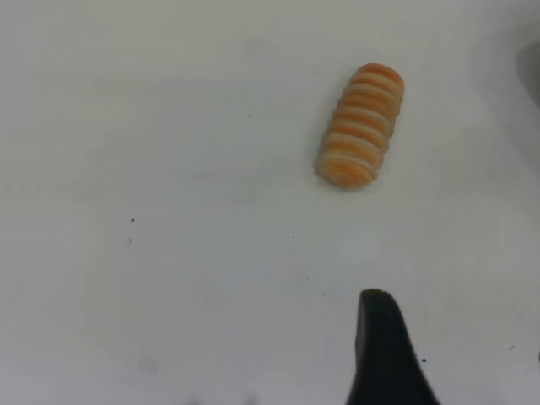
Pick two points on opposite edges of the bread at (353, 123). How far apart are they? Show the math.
True size ≈ 6.4 cm
Edge pixels: (331, 115), (391, 137)
Size in pixels = √((391 − 331)² + (137 − 115)²) = 64 px
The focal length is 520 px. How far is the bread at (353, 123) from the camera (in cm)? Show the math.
Depth = focal length × true size / size in pixels = 520 × 6.4 / 64 = 52.0 cm
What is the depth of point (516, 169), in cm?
56.1
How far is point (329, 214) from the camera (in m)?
0.516
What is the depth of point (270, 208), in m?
0.510
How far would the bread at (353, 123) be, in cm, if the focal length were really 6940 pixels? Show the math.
Depth = focal length × true size / size in pixels = 6940 × 6.4 / 64 = 694.0 cm
